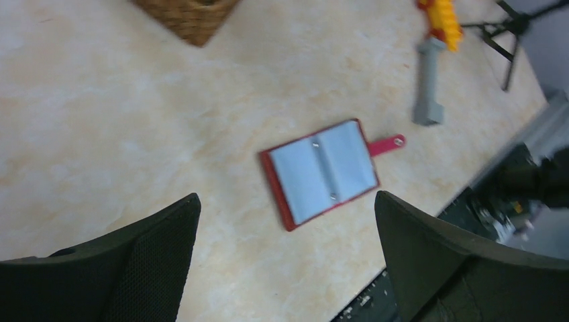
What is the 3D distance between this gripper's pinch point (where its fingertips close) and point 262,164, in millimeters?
210

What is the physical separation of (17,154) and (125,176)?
0.297ft

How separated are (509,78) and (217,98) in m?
0.55

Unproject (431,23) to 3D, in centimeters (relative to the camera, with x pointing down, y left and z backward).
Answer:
(-23.6, -24.4, -49.4)

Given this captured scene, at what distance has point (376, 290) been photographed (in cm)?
40.4

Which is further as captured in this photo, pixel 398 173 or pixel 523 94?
pixel 523 94

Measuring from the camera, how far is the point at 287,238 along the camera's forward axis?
36.1cm

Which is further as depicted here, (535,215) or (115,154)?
(535,215)

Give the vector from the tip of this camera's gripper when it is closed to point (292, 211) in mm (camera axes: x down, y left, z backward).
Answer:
(42, -4, -205)

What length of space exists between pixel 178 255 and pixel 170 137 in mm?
227

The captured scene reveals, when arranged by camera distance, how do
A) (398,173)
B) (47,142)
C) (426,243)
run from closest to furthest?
1. (426,243)
2. (47,142)
3. (398,173)

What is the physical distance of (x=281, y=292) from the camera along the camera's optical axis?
0.35 metres

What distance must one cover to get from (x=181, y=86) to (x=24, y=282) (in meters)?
0.31

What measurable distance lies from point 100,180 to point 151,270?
241mm

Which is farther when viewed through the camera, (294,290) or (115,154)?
(294,290)

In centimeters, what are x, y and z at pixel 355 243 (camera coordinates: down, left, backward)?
(11.4, -9.1, -40.0)

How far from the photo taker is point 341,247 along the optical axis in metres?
0.39

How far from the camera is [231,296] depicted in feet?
1.08

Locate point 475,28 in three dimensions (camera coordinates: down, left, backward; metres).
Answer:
(-0.253, -0.355, -0.547)

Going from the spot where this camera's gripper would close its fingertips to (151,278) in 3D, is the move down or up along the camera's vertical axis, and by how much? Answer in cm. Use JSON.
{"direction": "down", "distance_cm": 1.9}

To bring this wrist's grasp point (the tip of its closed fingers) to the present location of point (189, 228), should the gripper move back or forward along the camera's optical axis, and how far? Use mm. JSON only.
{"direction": "back", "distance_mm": 18}

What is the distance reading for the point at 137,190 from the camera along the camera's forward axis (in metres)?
0.30

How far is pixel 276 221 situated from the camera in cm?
35.7

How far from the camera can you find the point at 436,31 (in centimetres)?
48.1

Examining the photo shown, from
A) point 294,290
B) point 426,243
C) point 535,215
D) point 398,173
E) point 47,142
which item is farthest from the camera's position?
point 535,215

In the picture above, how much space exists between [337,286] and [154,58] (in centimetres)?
35.7

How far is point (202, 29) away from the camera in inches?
11.85
